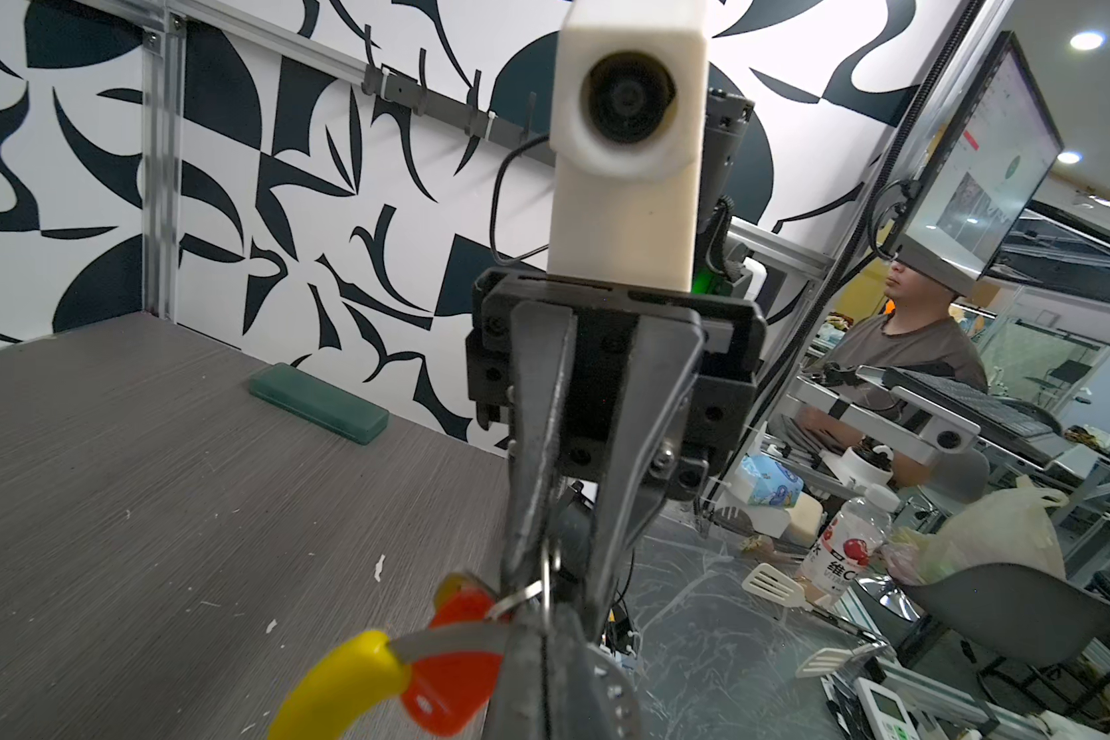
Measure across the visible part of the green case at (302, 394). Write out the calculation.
Physical span ≈ 20.5 cm
Endpoints: (256, 373), (382, 431)
Span in the image = sqrt((382 - 256)^2 + (431 - 373)^2) = 139 px
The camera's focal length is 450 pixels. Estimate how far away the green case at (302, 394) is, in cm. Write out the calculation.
Distance from the camera = focal length * physical span / span in the image = 450 * 20.5 / 139 = 66.4 cm
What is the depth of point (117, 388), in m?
0.578
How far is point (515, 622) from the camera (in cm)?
8.4
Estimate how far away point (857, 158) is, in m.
0.619
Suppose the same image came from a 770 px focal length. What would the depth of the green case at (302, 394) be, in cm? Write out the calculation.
Distance from the camera = focal length * physical span / span in the image = 770 * 20.5 / 139 = 113.6 cm
